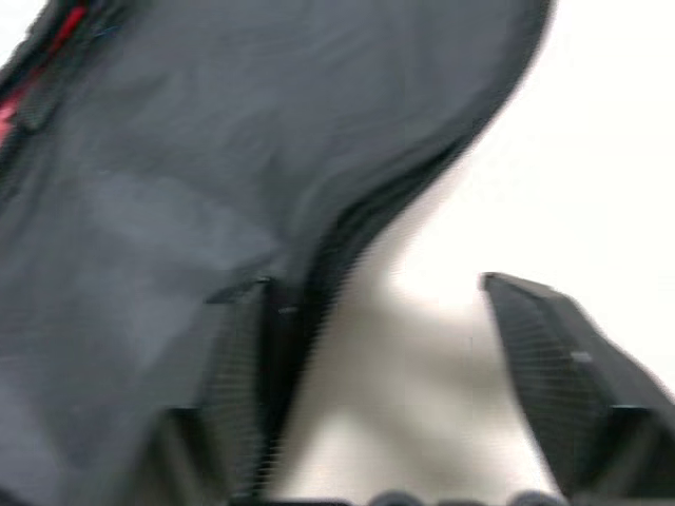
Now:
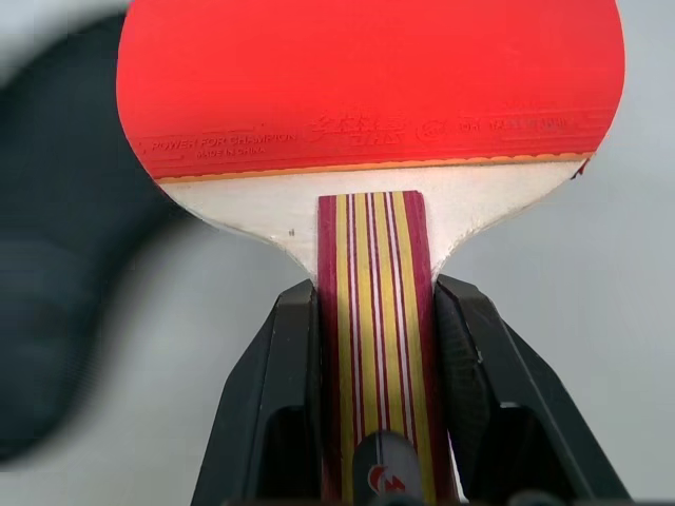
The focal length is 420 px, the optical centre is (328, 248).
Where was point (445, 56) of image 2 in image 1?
out of view
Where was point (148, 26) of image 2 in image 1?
out of view
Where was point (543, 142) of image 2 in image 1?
out of view
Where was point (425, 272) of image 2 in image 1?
moved
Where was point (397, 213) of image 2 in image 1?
out of view
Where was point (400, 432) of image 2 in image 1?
moved
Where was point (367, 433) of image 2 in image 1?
moved
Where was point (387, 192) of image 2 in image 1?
out of view
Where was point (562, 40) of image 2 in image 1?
out of view
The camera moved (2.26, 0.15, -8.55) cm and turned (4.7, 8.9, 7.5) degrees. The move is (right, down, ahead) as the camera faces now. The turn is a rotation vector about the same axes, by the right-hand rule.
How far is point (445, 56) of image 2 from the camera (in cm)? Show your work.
Same point in image 1: out of view, so can't triangulate
Depth ≈ 10.5 cm
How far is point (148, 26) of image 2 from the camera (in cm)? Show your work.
Same point in image 1: out of view, so can't triangulate
Depth ≈ 11.0 cm
